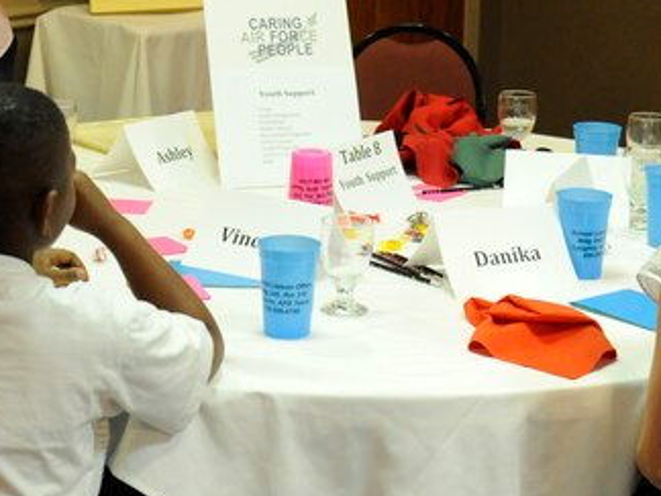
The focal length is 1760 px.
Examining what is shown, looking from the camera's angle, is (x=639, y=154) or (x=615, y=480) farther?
(x=639, y=154)

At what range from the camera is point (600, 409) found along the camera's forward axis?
2.21 metres

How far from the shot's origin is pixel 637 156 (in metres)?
2.99

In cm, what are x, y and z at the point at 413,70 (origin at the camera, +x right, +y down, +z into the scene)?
(20, -42, 417)

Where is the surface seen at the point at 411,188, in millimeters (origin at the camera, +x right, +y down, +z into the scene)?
(143, -106, 3136)

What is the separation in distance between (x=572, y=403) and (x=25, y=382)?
707mm

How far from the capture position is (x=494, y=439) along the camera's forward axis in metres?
2.16

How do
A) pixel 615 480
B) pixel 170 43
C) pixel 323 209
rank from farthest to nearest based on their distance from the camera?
pixel 170 43 > pixel 323 209 > pixel 615 480

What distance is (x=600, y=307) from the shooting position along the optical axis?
2512mm

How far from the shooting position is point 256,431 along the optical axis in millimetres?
2160

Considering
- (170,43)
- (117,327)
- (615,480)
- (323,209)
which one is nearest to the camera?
(117,327)

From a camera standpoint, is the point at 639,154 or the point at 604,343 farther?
the point at 639,154

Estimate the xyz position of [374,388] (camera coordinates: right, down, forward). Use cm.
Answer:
(5, 17, 215)

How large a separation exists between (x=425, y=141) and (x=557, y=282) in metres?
0.68

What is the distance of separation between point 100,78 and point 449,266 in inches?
108

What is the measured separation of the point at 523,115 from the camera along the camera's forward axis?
3250mm

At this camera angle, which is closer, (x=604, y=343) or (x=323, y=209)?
(x=604, y=343)

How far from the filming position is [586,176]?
9.67 ft

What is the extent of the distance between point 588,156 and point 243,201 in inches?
25.3

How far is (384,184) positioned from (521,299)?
2.15ft

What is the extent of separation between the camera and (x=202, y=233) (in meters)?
2.73

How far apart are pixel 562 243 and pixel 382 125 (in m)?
0.90

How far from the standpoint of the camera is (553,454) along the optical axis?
220 cm
